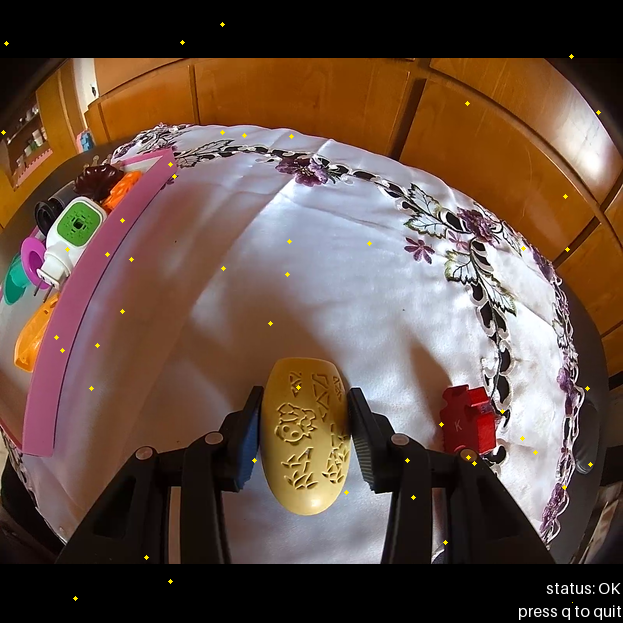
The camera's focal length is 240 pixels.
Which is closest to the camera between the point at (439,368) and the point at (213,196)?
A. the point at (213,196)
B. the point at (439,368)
B
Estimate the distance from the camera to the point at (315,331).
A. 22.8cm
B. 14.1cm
B
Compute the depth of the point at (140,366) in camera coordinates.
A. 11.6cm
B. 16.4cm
A
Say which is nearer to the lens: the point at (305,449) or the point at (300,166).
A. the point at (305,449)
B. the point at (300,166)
A
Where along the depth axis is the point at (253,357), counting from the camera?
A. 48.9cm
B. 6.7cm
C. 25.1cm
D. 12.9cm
D
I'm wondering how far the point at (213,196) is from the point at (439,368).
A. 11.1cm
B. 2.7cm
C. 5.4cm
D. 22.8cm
D
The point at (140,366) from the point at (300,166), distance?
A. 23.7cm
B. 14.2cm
A
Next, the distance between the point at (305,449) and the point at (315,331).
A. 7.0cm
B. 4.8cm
A
